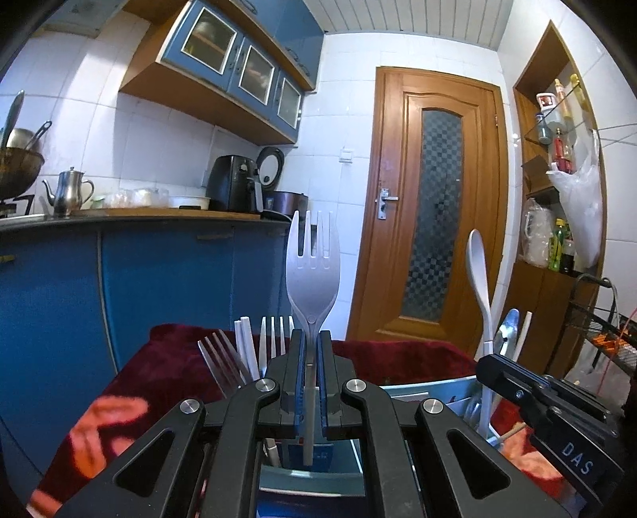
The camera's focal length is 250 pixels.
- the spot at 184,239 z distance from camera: 0.59 metres
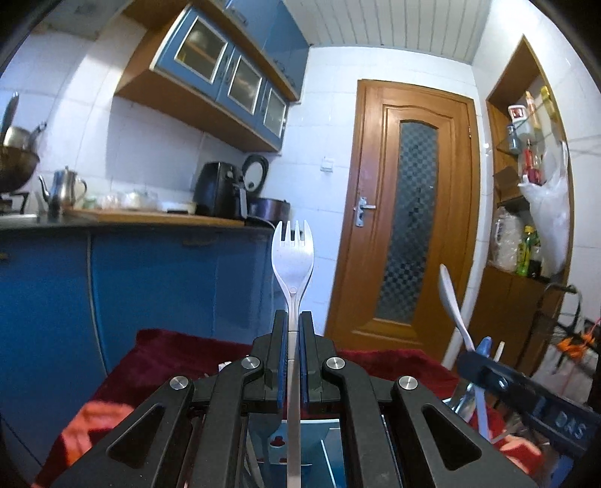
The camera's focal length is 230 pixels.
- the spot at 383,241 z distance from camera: 1.31 metres
